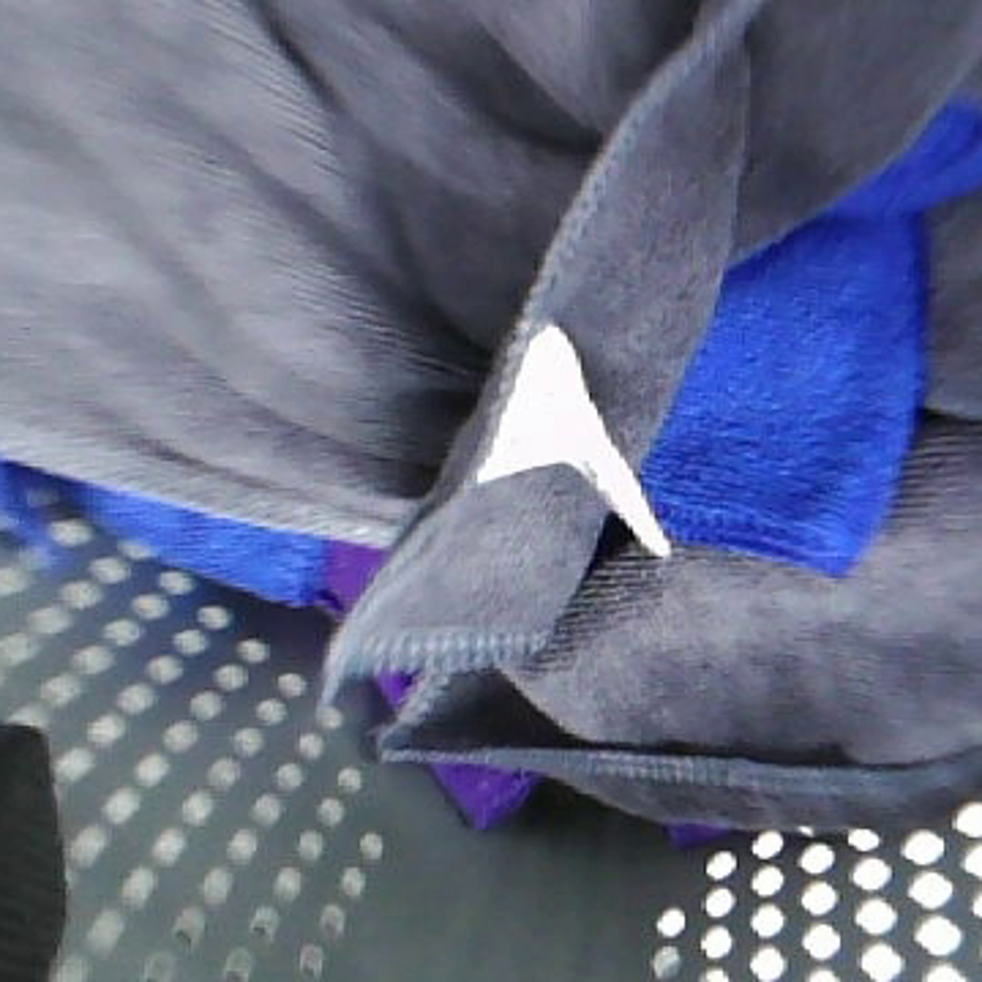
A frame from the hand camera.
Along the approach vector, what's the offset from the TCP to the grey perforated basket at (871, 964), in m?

Roughly 0.07 meters

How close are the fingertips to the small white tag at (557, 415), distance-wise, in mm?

Roughly 73 millimeters

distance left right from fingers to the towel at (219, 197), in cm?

Left: 6 centimeters

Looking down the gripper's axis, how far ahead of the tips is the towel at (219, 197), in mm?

Roughly 121 millimeters

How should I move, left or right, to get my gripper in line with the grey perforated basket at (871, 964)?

Right

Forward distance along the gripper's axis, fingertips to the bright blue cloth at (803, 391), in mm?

Roughly 100 millimeters

